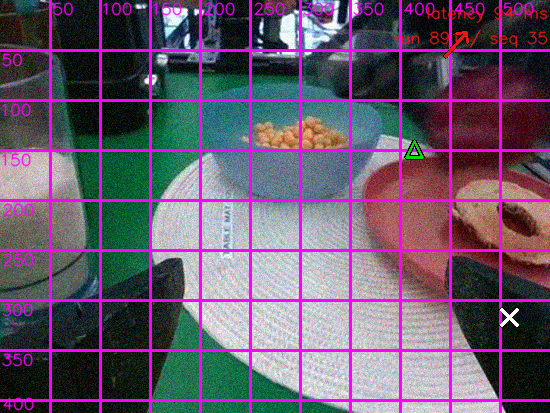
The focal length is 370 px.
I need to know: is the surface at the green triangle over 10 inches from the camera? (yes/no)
Yes
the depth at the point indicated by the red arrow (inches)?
9.3
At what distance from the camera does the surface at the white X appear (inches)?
3.1
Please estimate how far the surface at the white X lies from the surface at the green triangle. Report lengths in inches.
16.3
